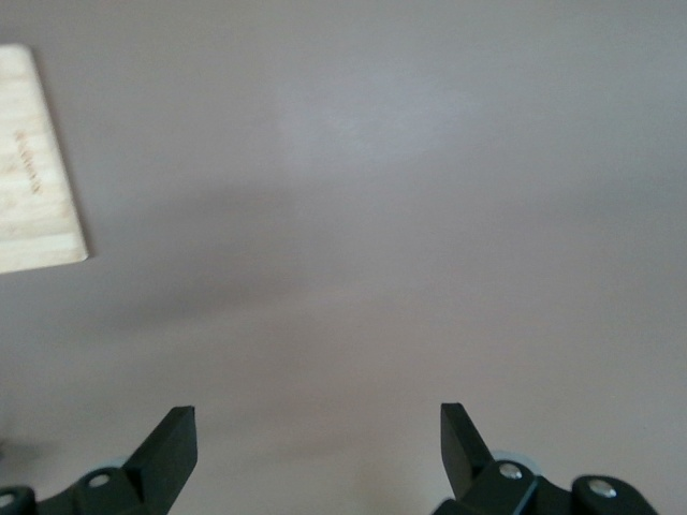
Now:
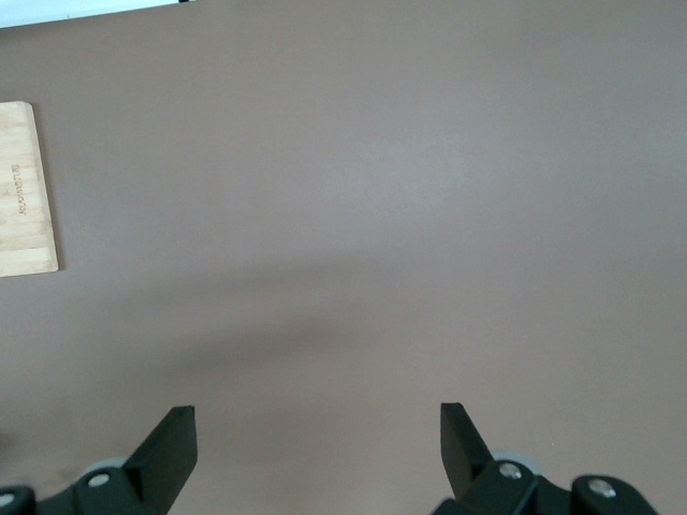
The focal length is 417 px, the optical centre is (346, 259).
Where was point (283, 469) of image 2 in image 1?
[356, 447]
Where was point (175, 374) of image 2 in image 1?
[236, 364]
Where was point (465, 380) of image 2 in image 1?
[537, 345]
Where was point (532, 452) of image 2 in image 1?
[595, 407]
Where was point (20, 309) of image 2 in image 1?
[45, 306]
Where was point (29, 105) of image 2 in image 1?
[28, 50]
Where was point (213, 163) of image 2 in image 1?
[270, 123]
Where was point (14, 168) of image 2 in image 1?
[19, 136]
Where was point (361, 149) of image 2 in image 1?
[440, 105]
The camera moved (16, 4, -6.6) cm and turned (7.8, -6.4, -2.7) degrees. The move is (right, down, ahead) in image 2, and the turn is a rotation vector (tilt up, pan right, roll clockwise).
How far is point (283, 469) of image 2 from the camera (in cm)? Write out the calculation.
In image 1: (356, 447)
Lens distortion: small
Without the rotation = (356, 447) rotated by (-7.8, 6.4, 2.7) degrees = (394, 524)
Disparity in x = 394 − 283 = 111 px
Pixels from centre = 394 − 346 = 48 px
Depth = (focal length × move right − pixels from centre × move ahead) ÷ disparity = (417 × 16 − 48 × (-6.6)) ÷ 111 = (6672 − (-316.8)) ÷ 111 = 6988.8 ÷ 111 = 63.0 cm
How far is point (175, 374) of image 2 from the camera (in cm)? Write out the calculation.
In image 1: (236, 364)
Lens distortion: small
Without the rotation = (236, 364) rotated by (-7.8, 6.4, 2.7) degrees = (275, 419)
Disparity in x = 275 − 175 = 100 px
Pixels from centre = 275 − 346 = -71 px
Depth = (focal length × move right − pixels from centre × move ahead) ÷ disparity = (417 × 16 − (-71) × (-6.6)) ÷ 100 = (6672 − 468.6) ÷ 100 = 6203.4 ÷ 100 = 62.0 cm
